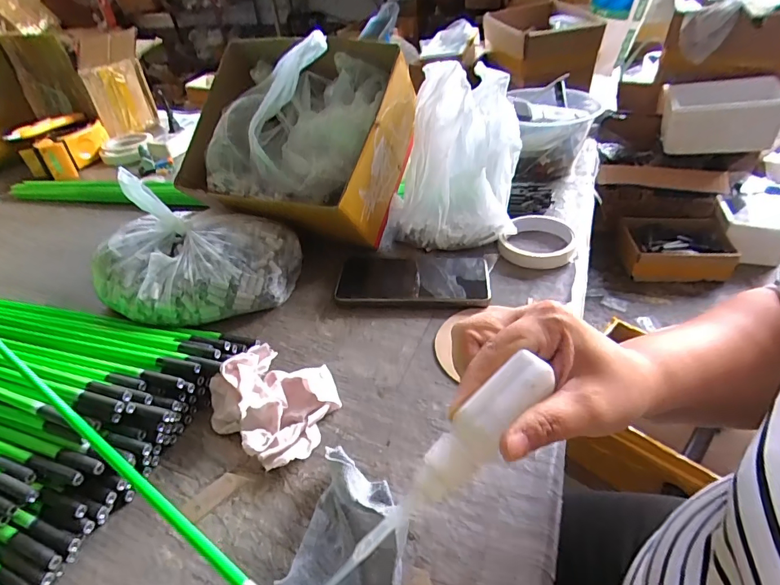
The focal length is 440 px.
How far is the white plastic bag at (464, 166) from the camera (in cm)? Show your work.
Opposite edges: (457, 61), (440, 249)
Physical size ≈ 23.1 cm
Apparent size = √((457 - 440)² + (249 - 61)²) = 189 px
Depth = focal length · physical size / apparent size = 440 · 23.1 / 189 = 53.8 cm
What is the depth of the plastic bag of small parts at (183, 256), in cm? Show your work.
Opposite edges: (108, 237), (286, 301)
Physical size ≈ 20.4 cm
Apparent size = √((286 - 108)² + (301 - 237)²) = 189 px
Depth = focal length · physical size / apparent size = 440 · 20.4 / 189 = 47.5 cm
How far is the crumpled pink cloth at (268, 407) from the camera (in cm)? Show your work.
Opposite edges: (221, 364), (321, 440)
Physical size ≈ 10.2 cm
Apparent size = √((321 - 221)² + (440 - 364)²) = 126 px
Depth = focal length · physical size / apparent size = 440 · 10.2 / 126 = 35.6 cm
